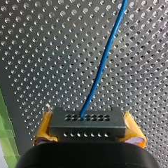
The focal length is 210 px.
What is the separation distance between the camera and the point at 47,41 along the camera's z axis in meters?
0.40

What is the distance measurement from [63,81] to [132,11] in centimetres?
18.9

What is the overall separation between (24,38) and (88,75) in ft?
0.47

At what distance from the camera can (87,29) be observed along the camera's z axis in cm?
38.7

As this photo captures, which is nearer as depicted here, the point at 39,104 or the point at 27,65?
the point at 27,65

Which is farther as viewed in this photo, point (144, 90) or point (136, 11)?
point (144, 90)

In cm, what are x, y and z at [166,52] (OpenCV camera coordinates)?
(15.9, -6.1, 40.9)

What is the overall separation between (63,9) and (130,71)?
17.7 cm

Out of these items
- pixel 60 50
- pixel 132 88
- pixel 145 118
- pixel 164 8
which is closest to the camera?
pixel 164 8

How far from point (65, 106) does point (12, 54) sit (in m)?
0.16

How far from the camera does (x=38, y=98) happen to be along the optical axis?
1.528ft

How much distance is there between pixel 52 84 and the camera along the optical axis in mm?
447

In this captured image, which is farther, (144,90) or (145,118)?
(145,118)

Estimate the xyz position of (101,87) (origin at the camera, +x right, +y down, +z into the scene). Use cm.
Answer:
(3.7, 0.8, 45.2)

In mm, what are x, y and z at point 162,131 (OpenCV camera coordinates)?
(193, 116, 514)

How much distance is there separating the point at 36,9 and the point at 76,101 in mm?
207

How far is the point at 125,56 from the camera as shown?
41.4 centimetres

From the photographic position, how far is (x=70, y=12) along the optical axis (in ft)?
1.22

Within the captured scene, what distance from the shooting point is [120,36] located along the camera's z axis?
1.292 ft

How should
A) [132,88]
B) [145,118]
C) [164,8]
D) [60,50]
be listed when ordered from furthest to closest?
1. [145,118]
2. [132,88]
3. [60,50]
4. [164,8]

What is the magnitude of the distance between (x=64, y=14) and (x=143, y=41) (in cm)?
15.3

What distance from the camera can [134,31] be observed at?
38.9cm

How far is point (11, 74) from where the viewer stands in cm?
43.6
